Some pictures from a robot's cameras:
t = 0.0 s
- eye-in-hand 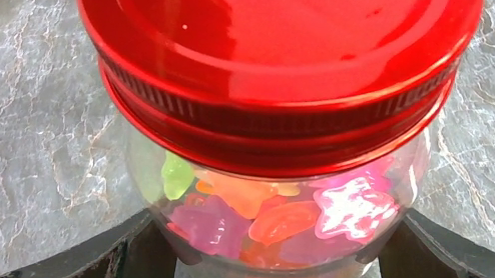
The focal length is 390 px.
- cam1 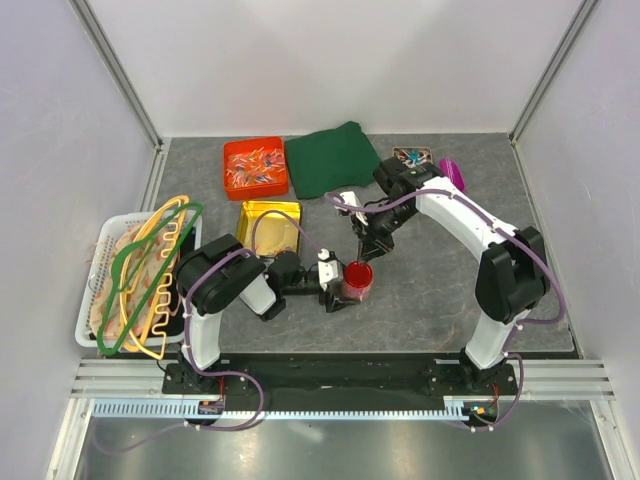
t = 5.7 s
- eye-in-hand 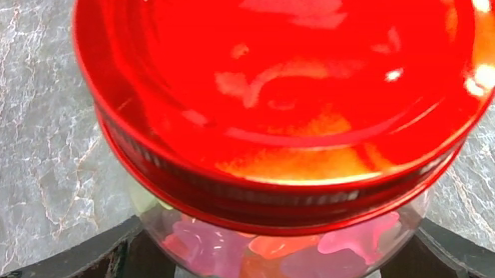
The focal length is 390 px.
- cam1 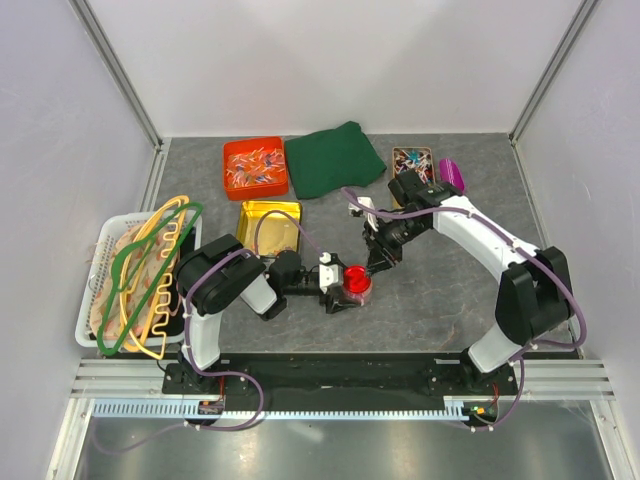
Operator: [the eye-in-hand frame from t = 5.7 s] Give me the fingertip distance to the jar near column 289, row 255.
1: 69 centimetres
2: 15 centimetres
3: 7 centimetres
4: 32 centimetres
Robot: 3
